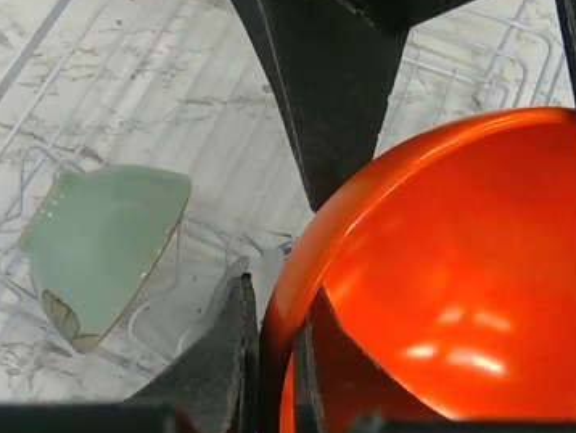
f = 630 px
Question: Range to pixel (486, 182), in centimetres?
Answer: 15.8 centimetres

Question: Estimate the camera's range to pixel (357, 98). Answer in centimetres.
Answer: 20.0 centimetres

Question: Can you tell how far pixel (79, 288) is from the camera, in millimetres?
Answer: 326 millimetres

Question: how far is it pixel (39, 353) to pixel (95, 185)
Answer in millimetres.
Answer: 150 millimetres

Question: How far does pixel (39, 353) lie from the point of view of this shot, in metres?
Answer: 0.426 metres

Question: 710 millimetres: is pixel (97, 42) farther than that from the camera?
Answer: no

